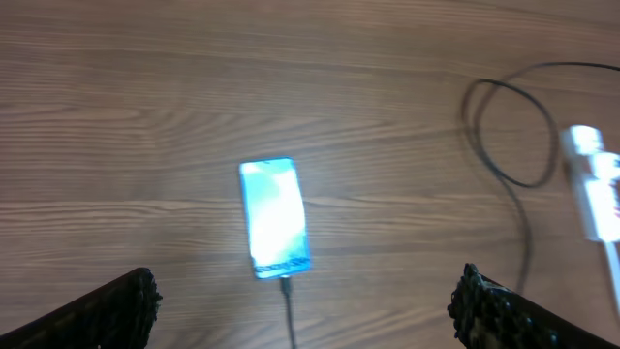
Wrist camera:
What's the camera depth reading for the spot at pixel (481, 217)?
roughly 51.3 centimetres

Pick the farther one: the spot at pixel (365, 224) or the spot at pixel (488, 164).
the spot at pixel (488, 164)

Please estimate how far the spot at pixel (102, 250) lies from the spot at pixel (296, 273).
roughly 24.2 centimetres

